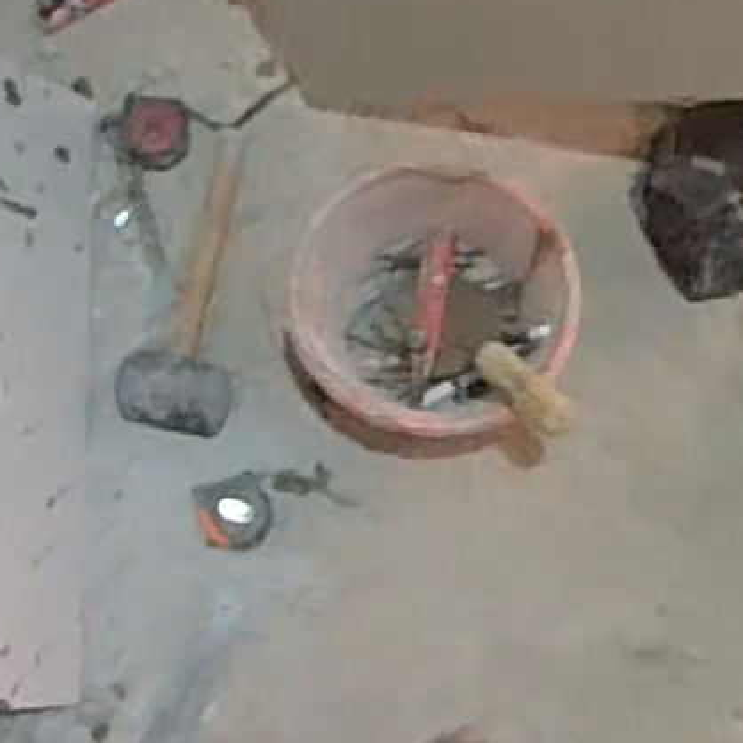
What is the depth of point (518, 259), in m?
1.169
